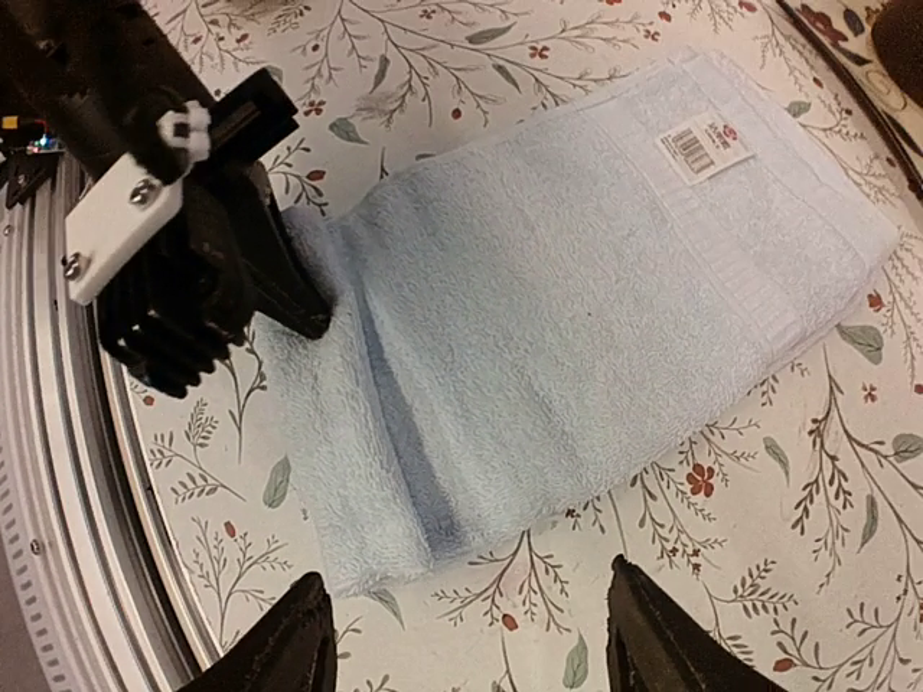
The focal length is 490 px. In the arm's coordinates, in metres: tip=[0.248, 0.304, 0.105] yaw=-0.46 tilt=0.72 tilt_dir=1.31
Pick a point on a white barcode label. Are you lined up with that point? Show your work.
White barcode label: at (700, 147)
Going straight down, the gripper lands at: (509, 537)
Error right in the picture ≈ 0.102 m
Error up in the picture ≈ 0.172 m
Picture right, in the arm's axes = (cos(yaw), sin(yaw)) = (cos(-0.46), sin(-0.46)) = (0.896, -0.444)
Picture up, in the arm's axes = (-sin(yaw), cos(yaw)) = (0.444, 0.896)
Move = error right × picture right + error up × picture up = 0.102 × (0.896, -0.444) + 0.172 × (0.444, 0.896) = (0.168, 0.109) m
Target = tip + move = (0.248, 0.304) + (0.168, 0.109) = (0.416, 0.413) m
Distance to move = √(0.168² + 0.109²) = 0.200 m
Lined up (within 0.02 m)? 0.200 ≥ 0.02, so no
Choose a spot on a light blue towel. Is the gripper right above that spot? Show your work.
Light blue towel: at (555, 309)
Going straight down, the gripper lands at: (509, 537)
Error right in the picture ≈ 0.022 m
Error up in the picture ≈ 0.091 m
Picture right, in the arm's axes = (cos(yaw), sin(yaw)) = (cos(-0.46), sin(-0.46)) = (0.896, -0.444)
Picture up, in the arm's axes = (-sin(yaw), cos(yaw)) = (0.444, 0.896)
Move = error right × picture right + error up × picture up = 0.022 × (0.896, -0.444) + 0.091 × (0.444, 0.896) = (0.060, 0.072) m
Target = tip + move = (0.248, 0.304) + (0.060, 0.072) = (0.308, 0.376) m
Distance to move = √(0.060² + 0.072²) = 0.094 m
Lined up (within 0.02 m)? 0.094 ≥ 0.02, so no
